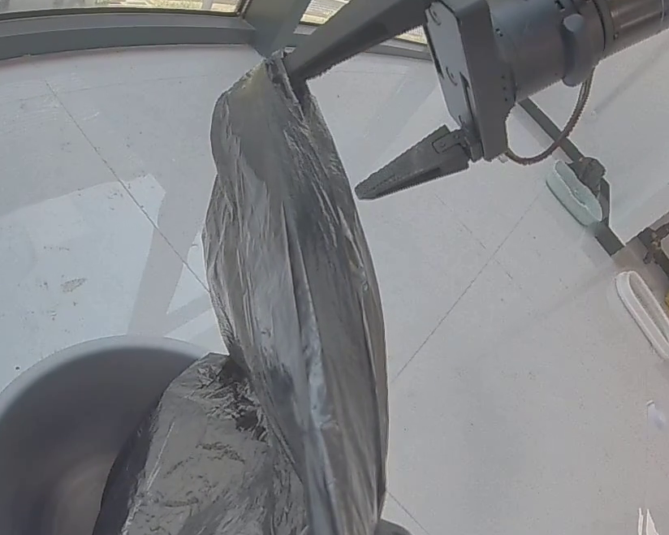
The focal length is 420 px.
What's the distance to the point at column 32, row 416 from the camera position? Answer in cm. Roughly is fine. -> 22
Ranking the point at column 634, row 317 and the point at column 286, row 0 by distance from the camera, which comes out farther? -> point at column 634, row 317
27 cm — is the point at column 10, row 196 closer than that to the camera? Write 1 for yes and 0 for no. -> 0
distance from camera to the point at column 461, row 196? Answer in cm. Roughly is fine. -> 135
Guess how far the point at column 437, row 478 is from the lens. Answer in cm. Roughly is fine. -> 63
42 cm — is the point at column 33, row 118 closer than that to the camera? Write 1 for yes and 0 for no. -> 0
